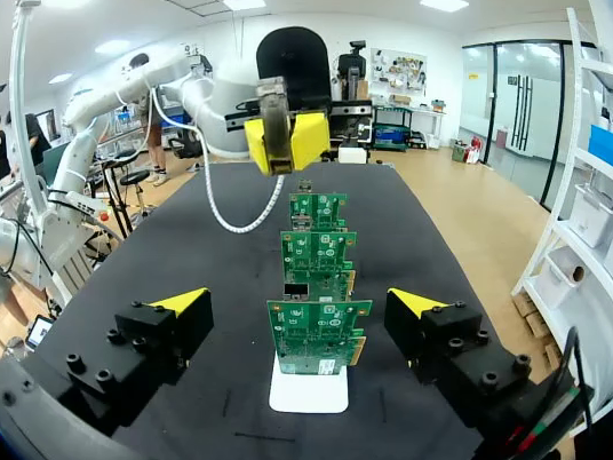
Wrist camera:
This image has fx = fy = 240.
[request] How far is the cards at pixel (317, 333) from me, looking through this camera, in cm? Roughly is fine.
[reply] 16
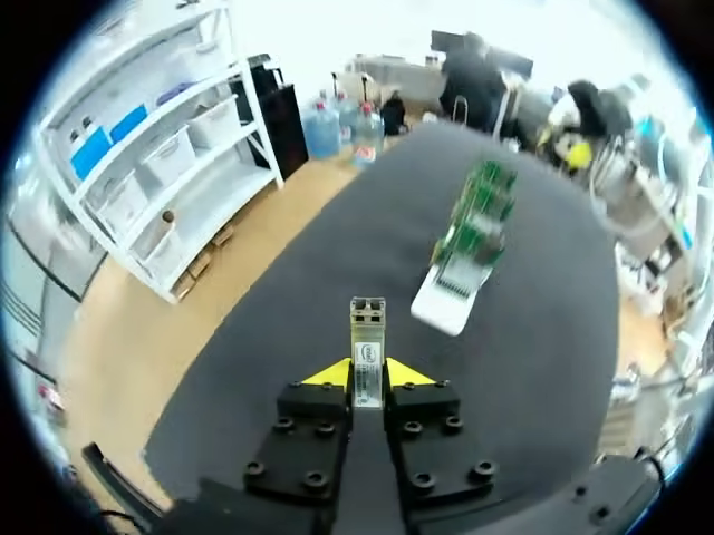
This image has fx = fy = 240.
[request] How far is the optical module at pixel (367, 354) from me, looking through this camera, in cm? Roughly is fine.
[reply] 10
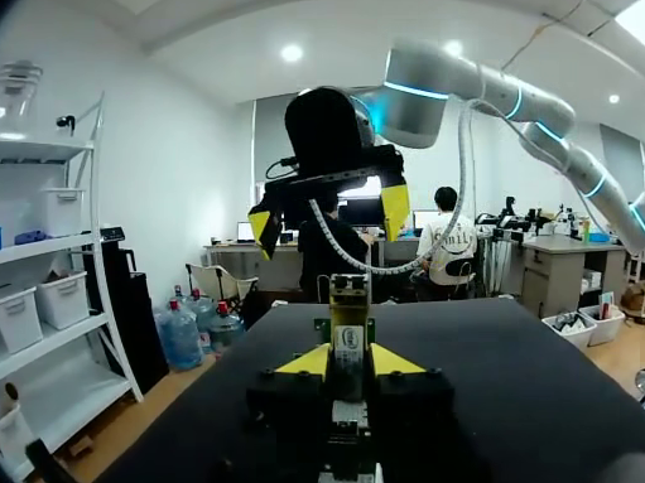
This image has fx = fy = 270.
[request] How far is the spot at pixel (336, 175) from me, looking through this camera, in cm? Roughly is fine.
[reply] 25
